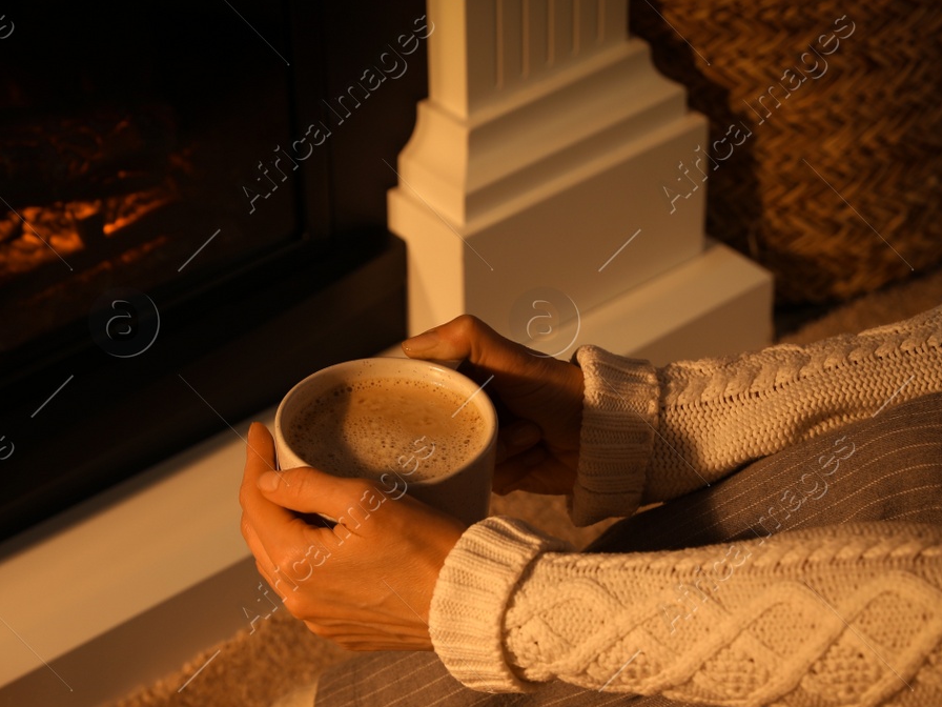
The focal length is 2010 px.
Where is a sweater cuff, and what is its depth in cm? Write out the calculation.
Position in the image: (614, 435)
Opposite edges: (603, 518), (620, 356)
Apparent size = √((620 − 603)² + (518 − 356)²) = 163 px
Actual size ≈ 7.5 cm
Distance = focal length × actual size / apparent size = 2010 × 7.5 / 163 = 92.5 cm
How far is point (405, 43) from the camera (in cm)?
118.1
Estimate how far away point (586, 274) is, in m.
1.293
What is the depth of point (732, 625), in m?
0.795
